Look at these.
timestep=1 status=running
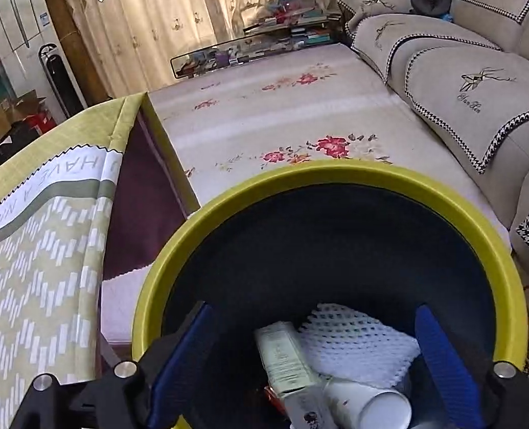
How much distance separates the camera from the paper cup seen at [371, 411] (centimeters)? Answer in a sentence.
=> By my estimate, the paper cup seen at [371, 411] is 18.4 cm from the camera.
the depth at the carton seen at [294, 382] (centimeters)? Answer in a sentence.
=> Measured from the camera, the carton seen at [294, 382] is 22.8 cm away.
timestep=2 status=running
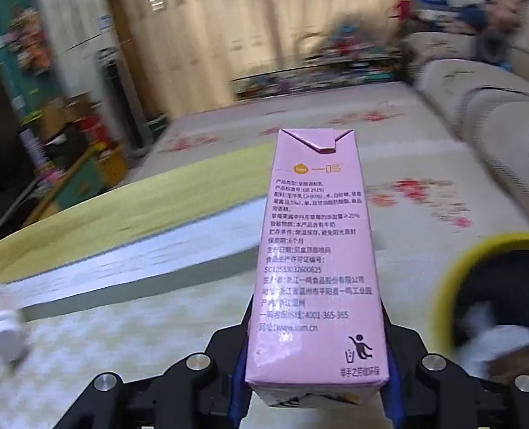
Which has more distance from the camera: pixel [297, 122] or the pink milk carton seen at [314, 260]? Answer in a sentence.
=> Ranking the pink milk carton seen at [314, 260] and pixel [297, 122] by depth, the farther comes out as pixel [297, 122].
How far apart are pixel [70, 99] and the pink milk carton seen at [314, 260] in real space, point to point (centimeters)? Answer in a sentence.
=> Measured point to point, pixel [70, 99] and the pink milk carton seen at [314, 260] are 259.0 cm apart.
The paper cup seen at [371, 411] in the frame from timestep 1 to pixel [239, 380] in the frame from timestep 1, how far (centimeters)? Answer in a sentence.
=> Pixel [239, 380] in the frame from timestep 1 lies at a distance from the paper cup seen at [371, 411] in the frame from timestep 1 of about 12.5 cm.
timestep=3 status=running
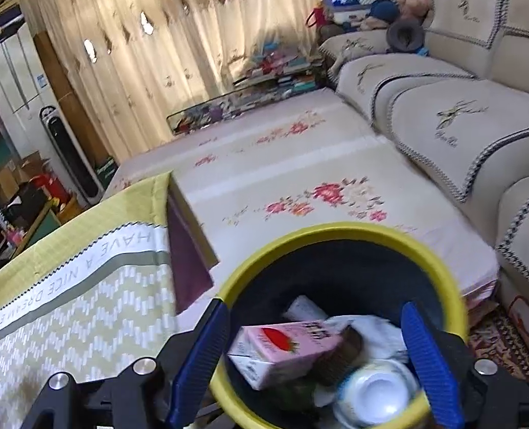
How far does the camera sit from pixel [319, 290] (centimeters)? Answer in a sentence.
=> The estimated depth of pixel [319, 290] from the camera is 37.6 cm.
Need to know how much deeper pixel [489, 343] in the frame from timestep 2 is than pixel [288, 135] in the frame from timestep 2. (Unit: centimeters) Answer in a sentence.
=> Behind pixel [288, 135] in the frame from timestep 2, at a greater camera distance, sits pixel [489, 343] in the frame from timestep 2, by 12.7 cm.
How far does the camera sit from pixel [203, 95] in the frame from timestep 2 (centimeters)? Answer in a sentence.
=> The distance between the lens and pixel [203, 95] in the frame from timestep 2 is 276.5 cm.
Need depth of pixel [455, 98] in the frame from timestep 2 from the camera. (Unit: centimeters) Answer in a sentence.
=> The range from the camera to pixel [455, 98] in the frame from timestep 2 is 123.9 cm.
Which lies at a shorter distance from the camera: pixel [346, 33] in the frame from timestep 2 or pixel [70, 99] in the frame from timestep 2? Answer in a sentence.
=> Comparing pixel [346, 33] in the frame from timestep 2 and pixel [70, 99] in the frame from timestep 2, the smaller distance from the camera belongs to pixel [70, 99] in the frame from timestep 2.
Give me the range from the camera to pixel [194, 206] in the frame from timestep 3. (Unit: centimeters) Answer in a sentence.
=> From where the picture was taken, pixel [194, 206] in the frame from timestep 3 is about 150.5 cm away.
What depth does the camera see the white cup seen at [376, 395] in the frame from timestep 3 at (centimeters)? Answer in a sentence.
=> From where the picture was taken, the white cup seen at [376, 395] in the frame from timestep 3 is about 26.1 cm away.
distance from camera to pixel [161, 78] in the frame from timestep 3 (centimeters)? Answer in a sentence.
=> From the lens, pixel [161, 78] in the frame from timestep 3 is about 262.7 cm away.
